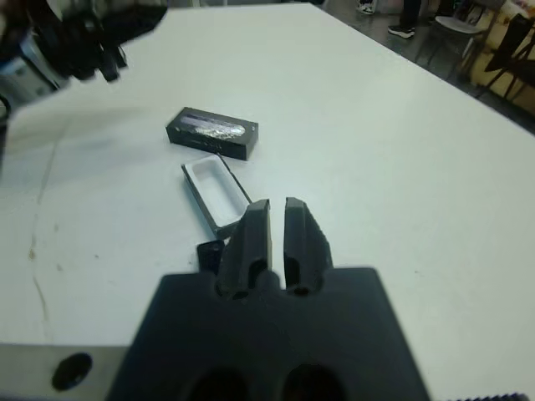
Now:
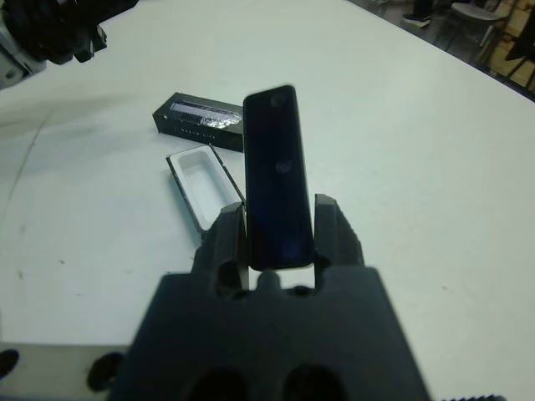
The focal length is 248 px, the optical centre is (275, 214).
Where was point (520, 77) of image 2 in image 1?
[499, 87]
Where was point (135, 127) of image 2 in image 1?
[148, 138]
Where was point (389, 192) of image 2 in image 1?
[374, 196]
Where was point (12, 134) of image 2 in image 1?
[33, 143]
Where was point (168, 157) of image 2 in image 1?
[183, 165]
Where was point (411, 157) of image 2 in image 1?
[393, 165]
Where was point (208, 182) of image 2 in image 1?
[218, 187]
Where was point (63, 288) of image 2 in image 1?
[97, 279]
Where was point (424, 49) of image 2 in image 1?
[405, 67]
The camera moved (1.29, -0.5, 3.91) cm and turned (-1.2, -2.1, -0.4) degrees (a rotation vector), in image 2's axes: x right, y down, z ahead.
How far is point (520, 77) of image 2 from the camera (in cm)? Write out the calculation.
Match in image 1: (499, 87)
Lens distortion: too large to triangulate
Depth: about 169.2 cm
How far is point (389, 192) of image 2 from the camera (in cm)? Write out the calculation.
Match in image 1: (374, 196)
Lens distortion: small
Without the rotation = (374, 196) rotated by (1.2, 2.1, 0.4) degrees = (385, 191)
Parallax in x = 385 - 389 = -4 px, too small to triangulate
Depth: about 26.9 cm
